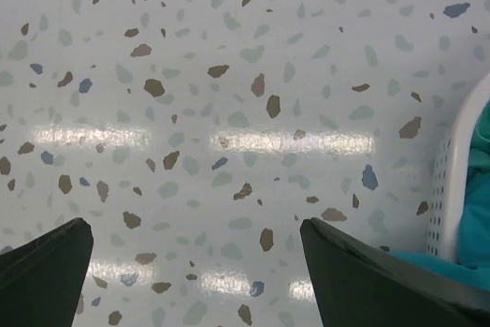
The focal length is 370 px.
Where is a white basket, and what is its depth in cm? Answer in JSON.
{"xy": [451, 161], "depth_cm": 22.1}
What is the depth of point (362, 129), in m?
0.315
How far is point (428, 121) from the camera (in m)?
0.305
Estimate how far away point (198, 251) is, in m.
0.341
